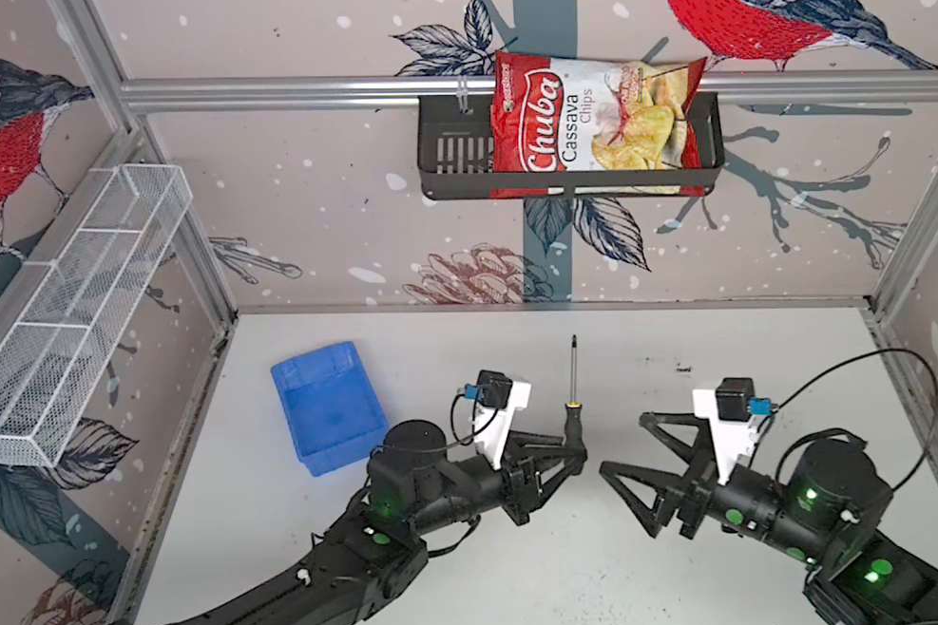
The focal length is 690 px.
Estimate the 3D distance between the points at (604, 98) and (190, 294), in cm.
77.5
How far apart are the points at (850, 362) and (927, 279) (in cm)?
77.7
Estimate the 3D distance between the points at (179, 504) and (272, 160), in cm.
52.8
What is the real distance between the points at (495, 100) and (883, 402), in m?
0.770
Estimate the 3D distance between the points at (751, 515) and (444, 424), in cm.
56.0
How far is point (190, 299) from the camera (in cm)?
118.3
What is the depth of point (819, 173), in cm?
107.8
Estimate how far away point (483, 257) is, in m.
1.207
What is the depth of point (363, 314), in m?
1.254
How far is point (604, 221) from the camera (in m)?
1.161
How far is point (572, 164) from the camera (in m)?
0.898
